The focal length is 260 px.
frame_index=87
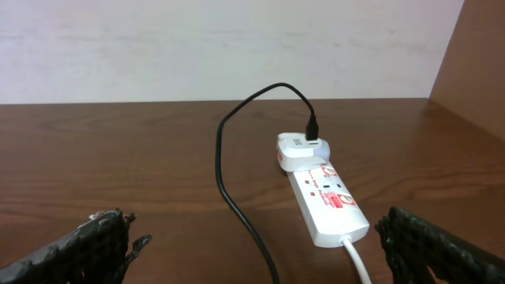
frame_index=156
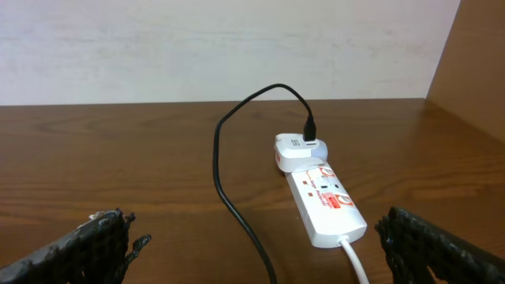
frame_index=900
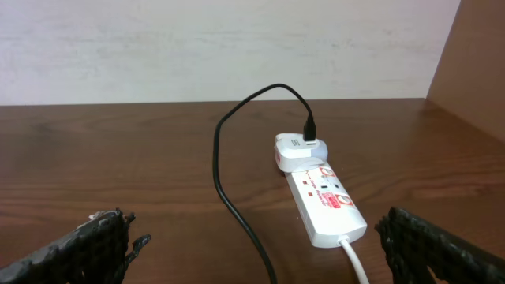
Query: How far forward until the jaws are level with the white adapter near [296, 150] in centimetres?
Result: 24 cm from the fingertips.
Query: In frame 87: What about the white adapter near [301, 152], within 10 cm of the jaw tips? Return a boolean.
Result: false
